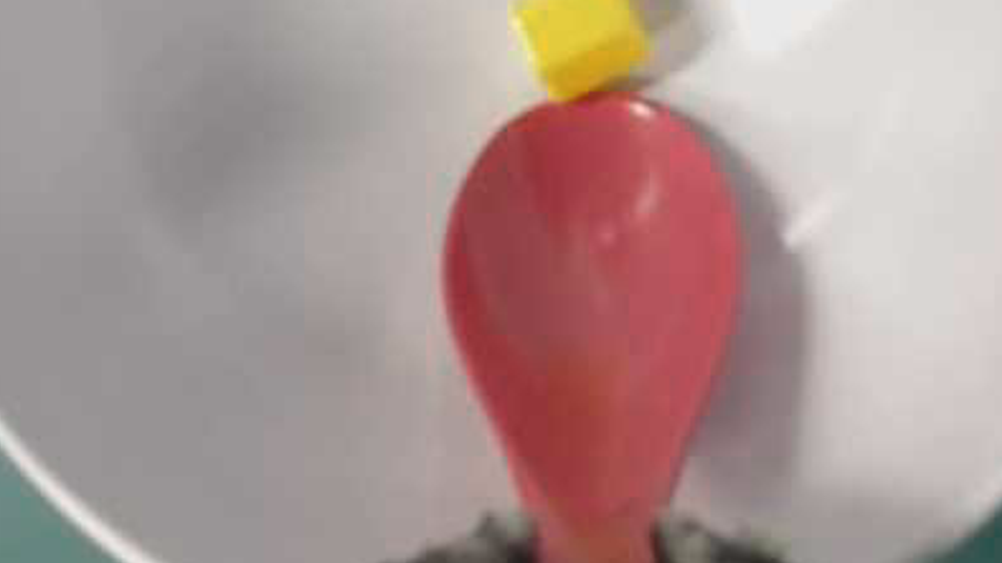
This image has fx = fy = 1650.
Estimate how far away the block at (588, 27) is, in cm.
19.9
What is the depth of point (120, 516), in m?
0.18
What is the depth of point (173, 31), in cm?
20.4
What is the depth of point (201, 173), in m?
0.21
